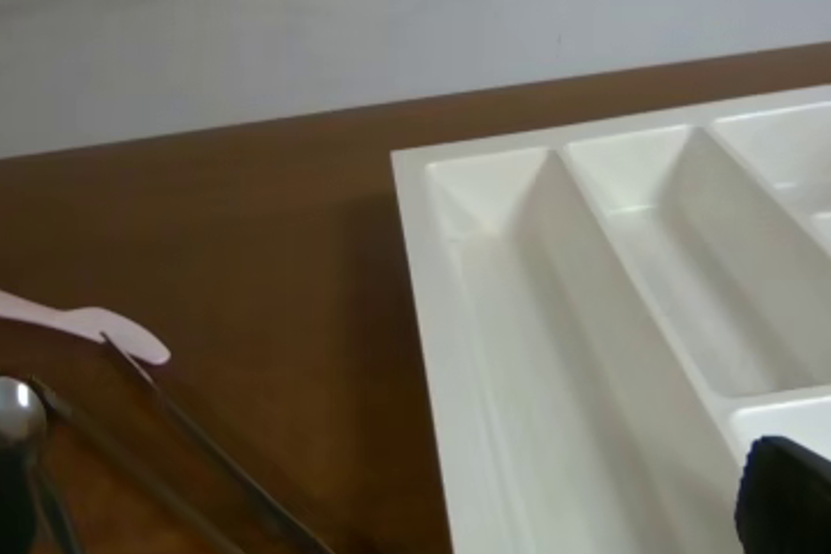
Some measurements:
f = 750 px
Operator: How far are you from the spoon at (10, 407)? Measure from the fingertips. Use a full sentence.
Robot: Measured at the fingertips, my distance to the spoon at (10, 407) is 12.1 inches.
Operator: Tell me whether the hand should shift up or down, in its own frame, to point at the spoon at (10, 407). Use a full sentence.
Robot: For pointing at the spoon at (10, 407), the required vertical shift in the gripper's own frame is down.
